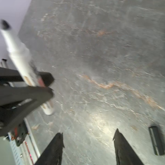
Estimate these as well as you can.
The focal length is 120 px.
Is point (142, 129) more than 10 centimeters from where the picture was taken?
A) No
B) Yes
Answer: B
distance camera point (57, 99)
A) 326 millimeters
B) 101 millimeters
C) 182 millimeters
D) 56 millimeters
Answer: A
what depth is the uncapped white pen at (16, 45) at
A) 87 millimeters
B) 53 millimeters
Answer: A
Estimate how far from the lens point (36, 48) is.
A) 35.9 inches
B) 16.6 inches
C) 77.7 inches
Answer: B
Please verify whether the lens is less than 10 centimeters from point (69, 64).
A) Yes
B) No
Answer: B
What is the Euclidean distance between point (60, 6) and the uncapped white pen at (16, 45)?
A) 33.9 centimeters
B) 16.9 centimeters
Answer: A
